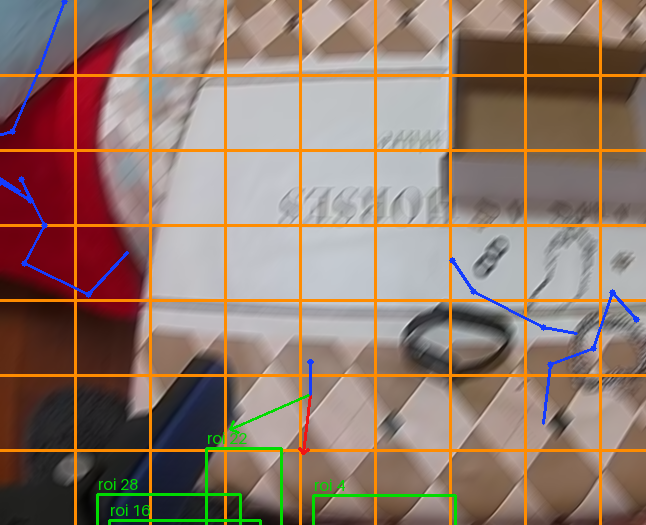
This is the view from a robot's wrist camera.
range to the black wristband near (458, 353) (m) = 0.363
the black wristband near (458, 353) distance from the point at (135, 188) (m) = 0.333
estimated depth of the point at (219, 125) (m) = 0.479
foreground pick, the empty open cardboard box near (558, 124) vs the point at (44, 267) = empty open cardboard box near (558, 124)
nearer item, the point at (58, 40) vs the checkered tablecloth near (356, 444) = checkered tablecloth near (356, 444)
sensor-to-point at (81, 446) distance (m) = 0.375
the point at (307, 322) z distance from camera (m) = 0.396
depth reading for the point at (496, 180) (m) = 0.363
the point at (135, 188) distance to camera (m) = 0.480
